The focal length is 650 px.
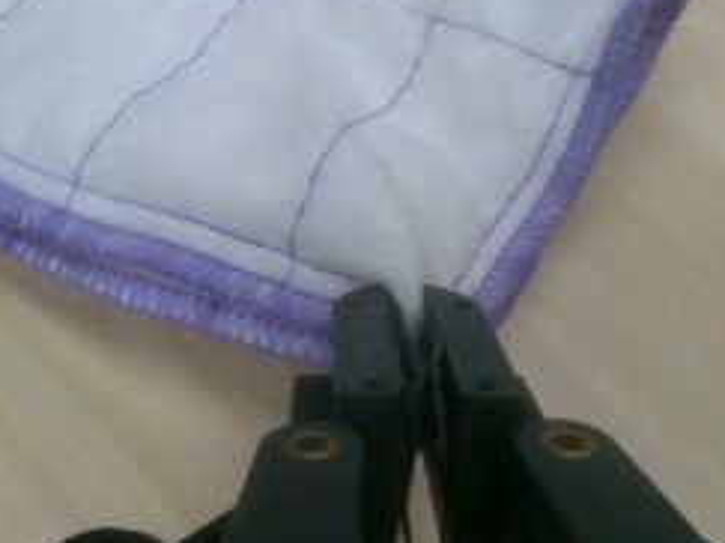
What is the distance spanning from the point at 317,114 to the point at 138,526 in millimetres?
87

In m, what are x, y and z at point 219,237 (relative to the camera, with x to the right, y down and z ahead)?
(-0.026, -0.006, 0.117)

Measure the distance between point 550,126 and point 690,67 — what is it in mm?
55

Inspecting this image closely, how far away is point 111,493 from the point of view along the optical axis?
0.118m

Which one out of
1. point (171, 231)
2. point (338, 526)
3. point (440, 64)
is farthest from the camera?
point (440, 64)

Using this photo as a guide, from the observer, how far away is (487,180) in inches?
5.15

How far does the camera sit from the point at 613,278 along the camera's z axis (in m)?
0.139

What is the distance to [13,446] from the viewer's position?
0.121 meters

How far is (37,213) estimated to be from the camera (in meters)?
0.119

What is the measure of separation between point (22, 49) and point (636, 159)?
143mm

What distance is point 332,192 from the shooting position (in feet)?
0.392

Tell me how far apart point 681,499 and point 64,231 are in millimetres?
125

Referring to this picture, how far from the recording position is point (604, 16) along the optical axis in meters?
0.143

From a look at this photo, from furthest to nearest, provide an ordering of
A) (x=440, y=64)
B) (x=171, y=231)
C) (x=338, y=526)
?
(x=440, y=64) → (x=171, y=231) → (x=338, y=526)

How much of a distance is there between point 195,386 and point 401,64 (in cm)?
8.3

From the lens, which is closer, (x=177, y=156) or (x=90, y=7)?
(x=177, y=156)

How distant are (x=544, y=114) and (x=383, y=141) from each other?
34 mm

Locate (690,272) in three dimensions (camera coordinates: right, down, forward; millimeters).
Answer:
(70, 0, 140)

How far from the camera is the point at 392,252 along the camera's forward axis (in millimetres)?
113

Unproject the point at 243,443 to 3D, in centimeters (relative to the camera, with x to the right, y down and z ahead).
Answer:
(-2.3, 3.3, 12.2)

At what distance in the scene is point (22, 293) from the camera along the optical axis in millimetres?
127

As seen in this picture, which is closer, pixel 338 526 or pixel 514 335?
pixel 338 526
